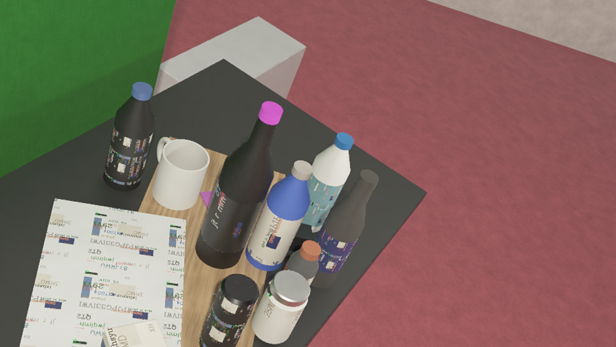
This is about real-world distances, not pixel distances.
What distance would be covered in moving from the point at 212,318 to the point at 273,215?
0.642ft

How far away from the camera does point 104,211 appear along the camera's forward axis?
113.1cm

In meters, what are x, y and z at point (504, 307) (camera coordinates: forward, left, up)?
(2.496, -0.698, -0.474)

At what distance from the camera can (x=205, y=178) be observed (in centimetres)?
126.7

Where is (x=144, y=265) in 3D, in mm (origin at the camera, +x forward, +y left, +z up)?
(1079, 250, -141)

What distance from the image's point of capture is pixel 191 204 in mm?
1195

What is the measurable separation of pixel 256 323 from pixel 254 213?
0.163 metres

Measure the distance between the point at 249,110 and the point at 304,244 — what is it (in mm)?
479

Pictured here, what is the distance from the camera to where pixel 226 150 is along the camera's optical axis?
134.4 cm

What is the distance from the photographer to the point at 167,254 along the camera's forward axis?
1110 millimetres

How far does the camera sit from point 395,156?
116.23 inches

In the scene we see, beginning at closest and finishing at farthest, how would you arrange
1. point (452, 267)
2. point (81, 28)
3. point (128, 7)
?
point (81, 28) → point (128, 7) → point (452, 267)

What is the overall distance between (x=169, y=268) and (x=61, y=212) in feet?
0.629

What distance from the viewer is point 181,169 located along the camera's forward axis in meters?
1.128

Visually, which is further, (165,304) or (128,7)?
(128,7)

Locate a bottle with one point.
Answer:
(130, 140)

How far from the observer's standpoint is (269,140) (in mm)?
987
